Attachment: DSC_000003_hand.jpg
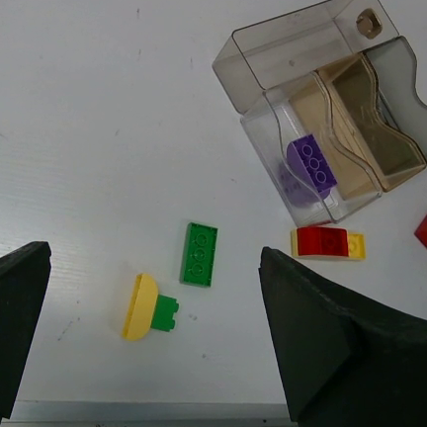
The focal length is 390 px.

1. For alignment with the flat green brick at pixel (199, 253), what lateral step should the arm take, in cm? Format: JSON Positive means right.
{"right_cm": 3.8}
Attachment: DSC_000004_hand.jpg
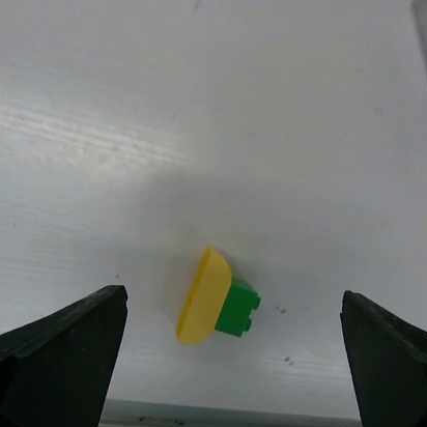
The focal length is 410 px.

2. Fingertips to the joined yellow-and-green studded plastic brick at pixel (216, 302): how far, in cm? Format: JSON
{"value_cm": 11.0}
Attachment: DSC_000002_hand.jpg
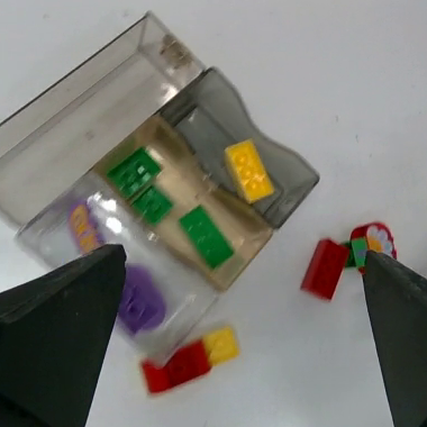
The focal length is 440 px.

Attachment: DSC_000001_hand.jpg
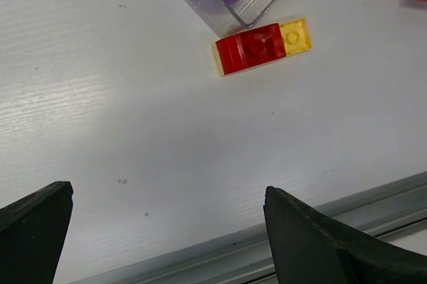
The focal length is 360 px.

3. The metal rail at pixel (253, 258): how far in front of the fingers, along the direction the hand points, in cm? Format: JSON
{"value_cm": 7.2}
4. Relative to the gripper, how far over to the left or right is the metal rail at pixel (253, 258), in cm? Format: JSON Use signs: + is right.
{"right_cm": 8.3}
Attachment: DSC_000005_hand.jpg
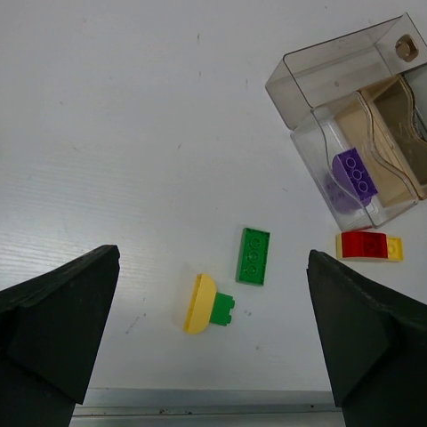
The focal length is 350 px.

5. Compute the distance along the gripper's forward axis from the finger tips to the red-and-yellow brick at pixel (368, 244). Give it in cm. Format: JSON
{"value_cm": 16.5}
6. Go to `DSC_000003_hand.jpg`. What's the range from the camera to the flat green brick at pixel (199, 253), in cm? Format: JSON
{"value_cm": 41.2}
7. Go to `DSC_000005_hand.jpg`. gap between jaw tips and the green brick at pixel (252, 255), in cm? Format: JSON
{"value_cm": 26.6}
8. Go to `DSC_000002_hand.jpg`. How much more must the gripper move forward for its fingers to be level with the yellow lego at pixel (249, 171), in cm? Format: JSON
{"value_cm": 25.1}
